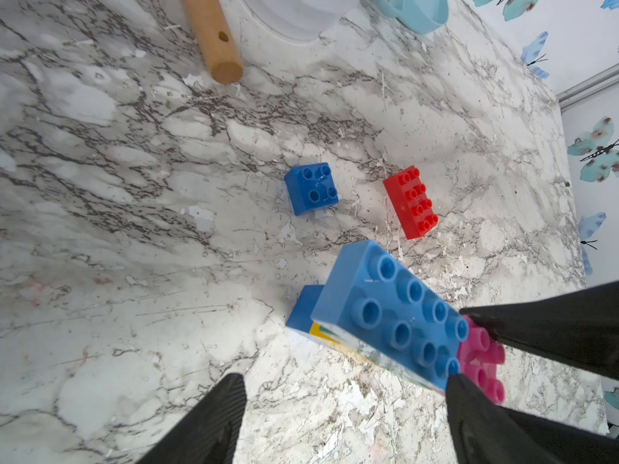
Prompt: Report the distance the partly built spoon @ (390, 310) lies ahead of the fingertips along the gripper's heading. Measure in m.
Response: 0.008 m

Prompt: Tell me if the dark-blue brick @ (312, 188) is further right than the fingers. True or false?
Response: false

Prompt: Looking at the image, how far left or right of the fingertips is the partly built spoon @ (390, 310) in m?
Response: right by 0.016 m

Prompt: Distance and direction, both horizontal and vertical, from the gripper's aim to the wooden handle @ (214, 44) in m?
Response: left by 0.081 m, then up by 0.116 m

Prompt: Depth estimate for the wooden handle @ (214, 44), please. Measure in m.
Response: 0.164 m

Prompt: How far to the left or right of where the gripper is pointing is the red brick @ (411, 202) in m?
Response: right by 0.068 m

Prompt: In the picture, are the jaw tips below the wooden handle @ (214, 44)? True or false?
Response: true

